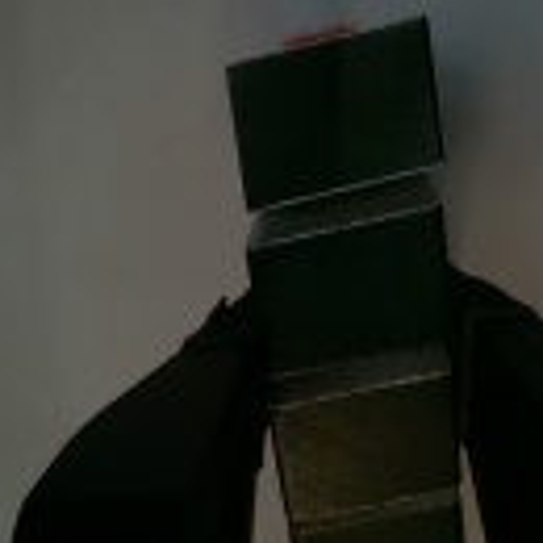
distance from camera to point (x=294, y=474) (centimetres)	11
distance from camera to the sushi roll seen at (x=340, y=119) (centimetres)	11
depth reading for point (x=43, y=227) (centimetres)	20
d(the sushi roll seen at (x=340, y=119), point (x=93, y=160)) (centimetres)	10
